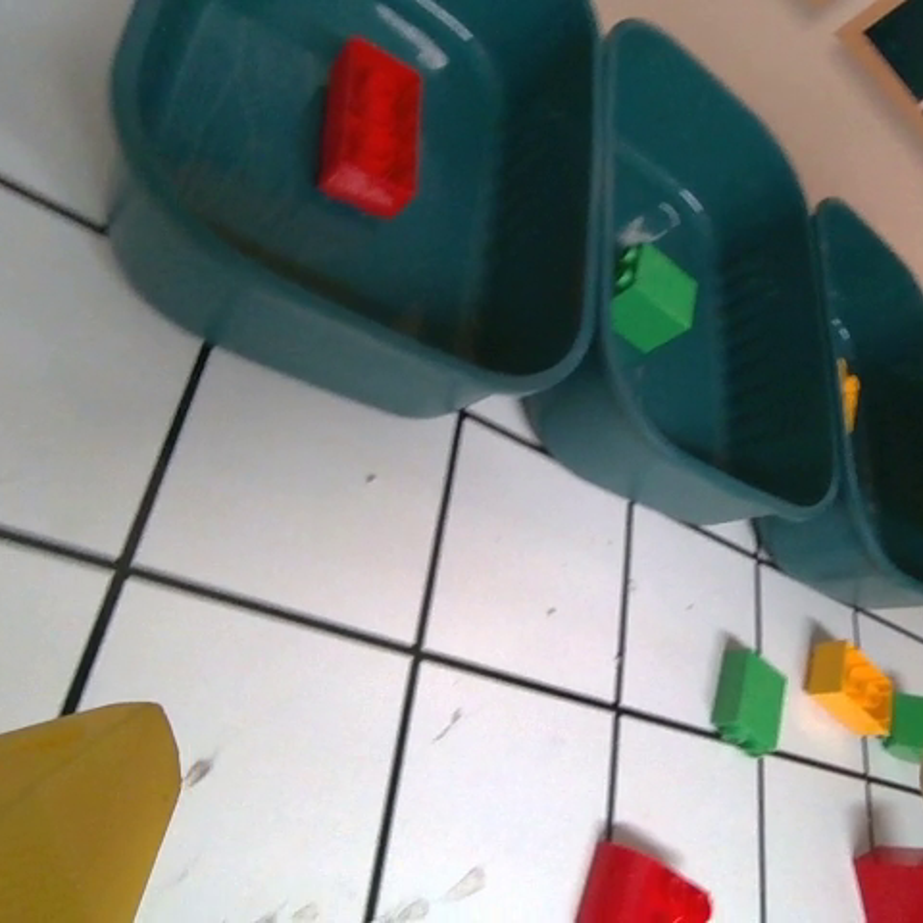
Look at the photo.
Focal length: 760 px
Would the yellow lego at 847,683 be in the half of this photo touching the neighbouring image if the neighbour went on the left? No
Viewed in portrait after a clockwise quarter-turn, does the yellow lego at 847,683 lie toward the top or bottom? Bottom
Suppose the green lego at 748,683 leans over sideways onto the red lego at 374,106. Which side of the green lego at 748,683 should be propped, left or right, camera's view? Left
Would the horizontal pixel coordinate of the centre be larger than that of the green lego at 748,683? No
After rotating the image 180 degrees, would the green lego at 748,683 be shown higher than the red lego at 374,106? Yes
